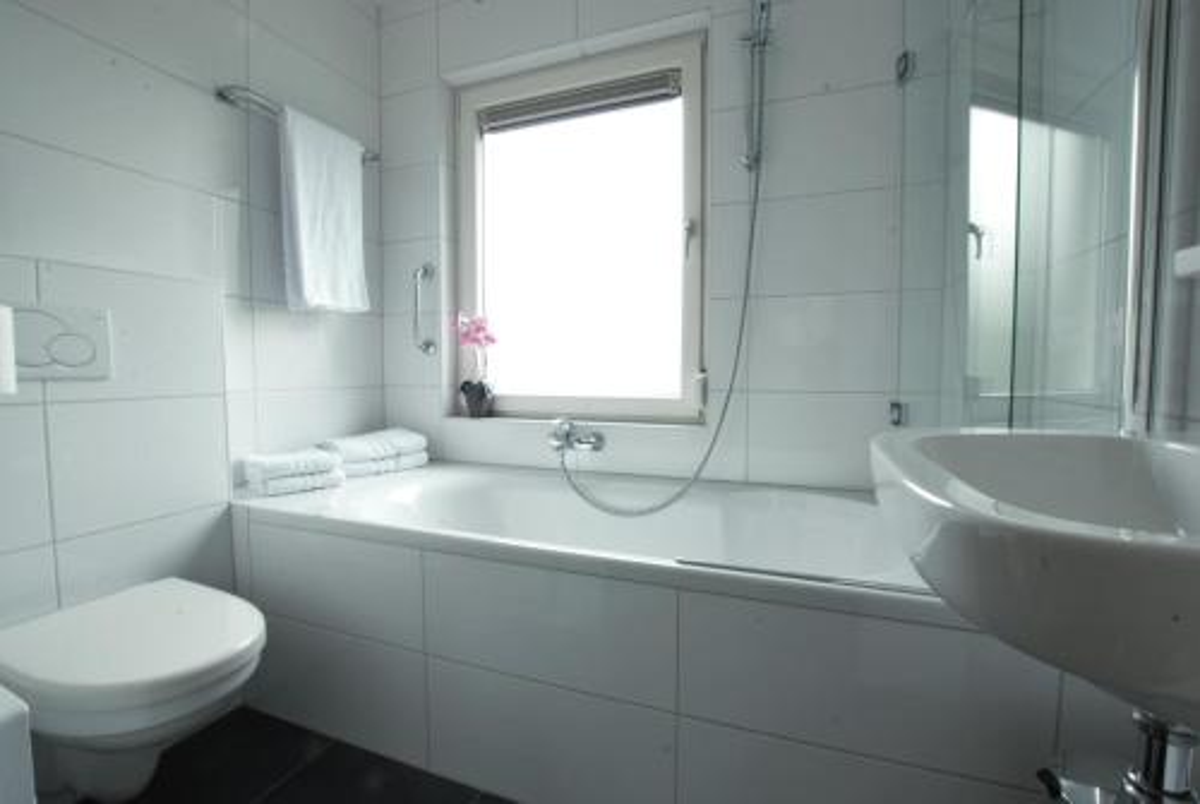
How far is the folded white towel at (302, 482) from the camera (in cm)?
172.4
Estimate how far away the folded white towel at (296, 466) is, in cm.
171.5
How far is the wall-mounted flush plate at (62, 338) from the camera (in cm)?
125.6
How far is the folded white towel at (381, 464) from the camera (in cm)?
203.9
